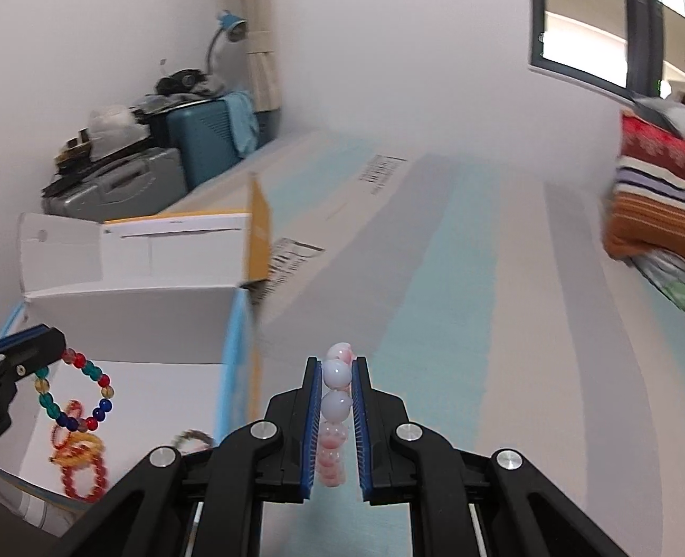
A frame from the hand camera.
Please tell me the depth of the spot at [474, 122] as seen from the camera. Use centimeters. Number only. 98.2
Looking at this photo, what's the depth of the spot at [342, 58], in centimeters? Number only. 102.6
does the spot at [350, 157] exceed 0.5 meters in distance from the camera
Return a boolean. true
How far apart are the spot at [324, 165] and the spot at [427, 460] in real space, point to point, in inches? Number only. 39.7
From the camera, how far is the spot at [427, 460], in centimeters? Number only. 6.2
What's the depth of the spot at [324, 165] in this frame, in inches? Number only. 38.9
